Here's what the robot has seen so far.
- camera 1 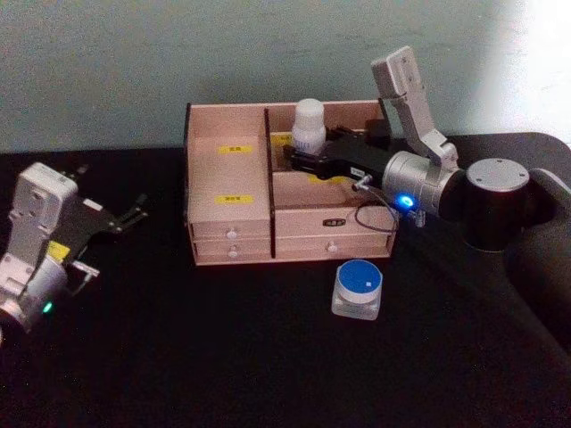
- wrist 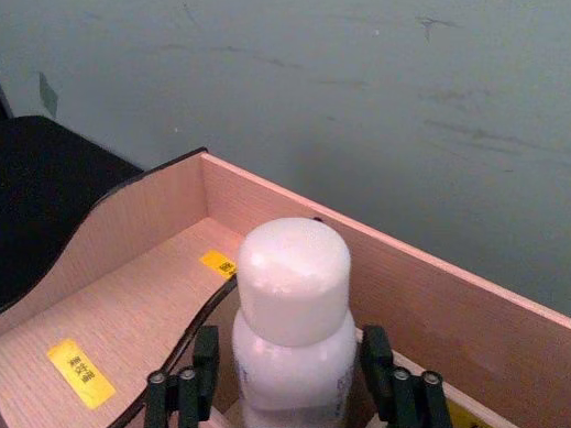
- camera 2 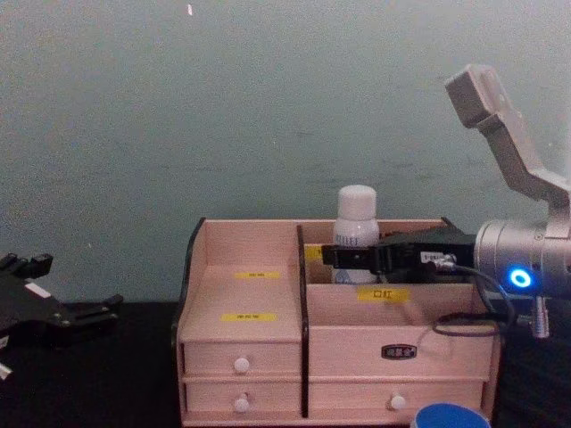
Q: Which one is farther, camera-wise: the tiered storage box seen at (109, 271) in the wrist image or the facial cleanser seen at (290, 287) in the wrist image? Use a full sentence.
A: From the camera's viewpoint, the farther of the tiered storage box seen at (109, 271) in the wrist image and the facial cleanser seen at (290, 287) in the wrist image is the tiered storage box.
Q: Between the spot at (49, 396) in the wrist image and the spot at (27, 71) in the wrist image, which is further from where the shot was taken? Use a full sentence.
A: Of the spot at (27, 71) in the wrist image and the spot at (49, 396) in the wrist image, the one farther from the camera is the spot at (27, 71) in the wrist image.
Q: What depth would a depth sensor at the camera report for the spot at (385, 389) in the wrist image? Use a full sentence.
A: From the lens, the spot at (385, 389) in the wrist image is about 140 millimeters away.
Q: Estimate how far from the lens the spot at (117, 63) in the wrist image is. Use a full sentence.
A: Relative to the camera, the spot at (117, 63) in the wrist image sits at a depth of 503 millimeters.
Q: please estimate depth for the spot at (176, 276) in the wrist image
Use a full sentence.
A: The camera depth at the spot at (176, 276) in the wrist image is 280 millimeters.
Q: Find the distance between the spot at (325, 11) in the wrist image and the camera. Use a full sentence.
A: Along the camera's viewing axis, the spot at (325, 11) in the wrist image is 294 millimeters out.
